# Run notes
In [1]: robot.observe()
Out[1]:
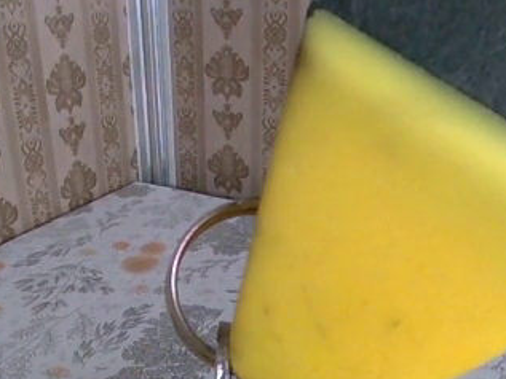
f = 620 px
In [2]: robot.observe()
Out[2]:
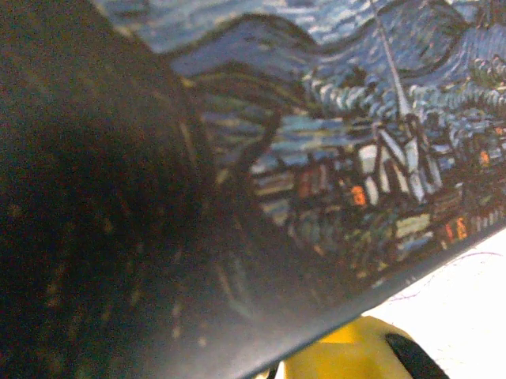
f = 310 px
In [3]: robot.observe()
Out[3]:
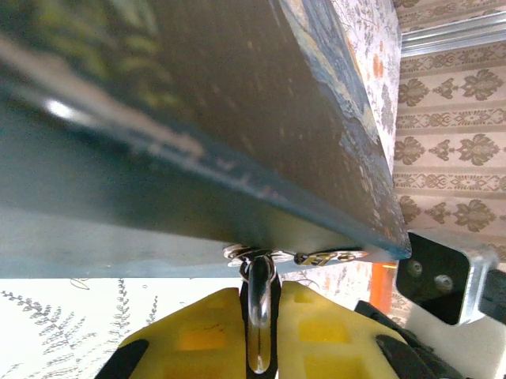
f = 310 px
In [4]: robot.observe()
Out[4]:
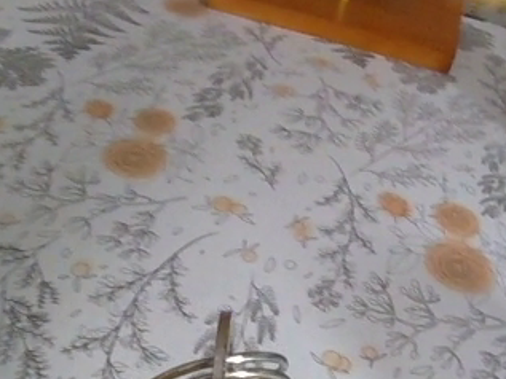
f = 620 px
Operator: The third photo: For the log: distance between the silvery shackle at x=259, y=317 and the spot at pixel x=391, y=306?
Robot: about 74.6 centimetres
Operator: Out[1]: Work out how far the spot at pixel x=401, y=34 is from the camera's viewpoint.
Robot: about 5.2 centimetres
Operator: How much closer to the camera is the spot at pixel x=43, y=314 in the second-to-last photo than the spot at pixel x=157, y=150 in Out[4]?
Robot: 27.7 centimetres
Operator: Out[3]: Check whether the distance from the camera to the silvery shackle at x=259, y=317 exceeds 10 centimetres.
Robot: no
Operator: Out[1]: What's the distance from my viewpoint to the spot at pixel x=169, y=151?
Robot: about 93.2 centimetres
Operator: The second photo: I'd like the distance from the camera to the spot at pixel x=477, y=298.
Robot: about 18.7 centimetres
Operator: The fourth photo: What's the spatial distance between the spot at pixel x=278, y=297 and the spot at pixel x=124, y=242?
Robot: about 8.7 centimetres
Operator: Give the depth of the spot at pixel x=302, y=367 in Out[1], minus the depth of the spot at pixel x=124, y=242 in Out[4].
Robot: -26.9 centimetres
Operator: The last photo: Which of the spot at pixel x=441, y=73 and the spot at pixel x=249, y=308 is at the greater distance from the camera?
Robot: the spot at pixel x=441, y=73
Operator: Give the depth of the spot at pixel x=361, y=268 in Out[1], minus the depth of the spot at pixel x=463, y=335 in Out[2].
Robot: -12.0 centimetres
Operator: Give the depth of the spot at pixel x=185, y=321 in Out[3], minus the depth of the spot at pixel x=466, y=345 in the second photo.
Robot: -10.3 centimetres
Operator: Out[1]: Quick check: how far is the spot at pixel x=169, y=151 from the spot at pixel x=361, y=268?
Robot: about 88.9 centimetres
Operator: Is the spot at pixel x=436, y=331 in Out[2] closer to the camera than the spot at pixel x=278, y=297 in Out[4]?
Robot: yes
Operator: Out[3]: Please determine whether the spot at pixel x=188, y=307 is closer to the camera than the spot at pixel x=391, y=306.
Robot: yes
